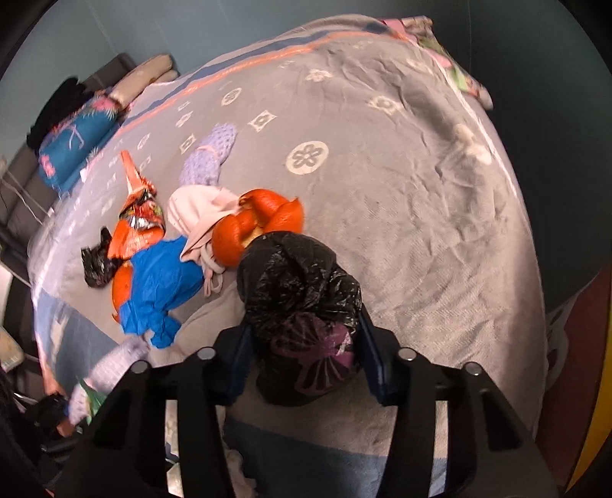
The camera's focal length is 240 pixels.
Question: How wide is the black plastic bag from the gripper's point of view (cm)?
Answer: I'd estimate 5.1 centimeters.

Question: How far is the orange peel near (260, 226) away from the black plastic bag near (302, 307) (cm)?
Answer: About 7.6 centimeters apart.

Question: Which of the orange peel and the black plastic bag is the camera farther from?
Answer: the orange peel

